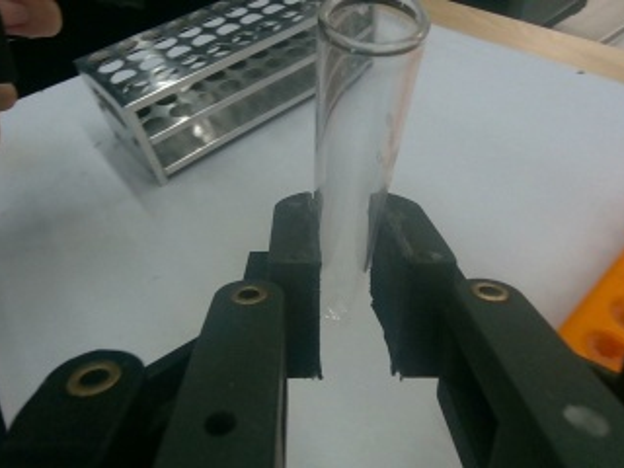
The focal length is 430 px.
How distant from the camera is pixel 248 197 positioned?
318mm

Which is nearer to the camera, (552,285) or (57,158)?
(552,285)

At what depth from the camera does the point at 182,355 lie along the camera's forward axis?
7.0cm

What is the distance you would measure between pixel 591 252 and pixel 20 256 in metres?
0.382

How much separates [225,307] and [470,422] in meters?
0.044

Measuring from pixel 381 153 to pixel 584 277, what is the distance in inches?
8.86

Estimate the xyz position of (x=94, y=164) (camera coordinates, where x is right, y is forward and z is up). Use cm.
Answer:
(-18.8, 36.7, 6.0)

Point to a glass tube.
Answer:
(359, 147)

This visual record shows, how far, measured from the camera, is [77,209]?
1.088 ft

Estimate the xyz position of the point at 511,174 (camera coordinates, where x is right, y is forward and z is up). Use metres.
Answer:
(0.143, 0.302, 0.043)

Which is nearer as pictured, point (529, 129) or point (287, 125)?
point (529, 129)

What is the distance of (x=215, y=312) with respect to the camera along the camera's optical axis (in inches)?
2.70

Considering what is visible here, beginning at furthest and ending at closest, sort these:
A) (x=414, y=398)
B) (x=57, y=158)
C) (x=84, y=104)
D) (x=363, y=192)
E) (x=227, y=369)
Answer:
(x=84, y=104) → (x=57, y=158) → (x=414, y=398) → (x=363, y=192) → (x=227, y=369)

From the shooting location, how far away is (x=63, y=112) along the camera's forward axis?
1.416 ft

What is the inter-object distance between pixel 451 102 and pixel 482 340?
34.5cm

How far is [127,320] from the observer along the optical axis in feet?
0.850

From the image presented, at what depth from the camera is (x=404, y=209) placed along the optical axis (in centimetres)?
9.4

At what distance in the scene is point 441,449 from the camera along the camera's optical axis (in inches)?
7.57
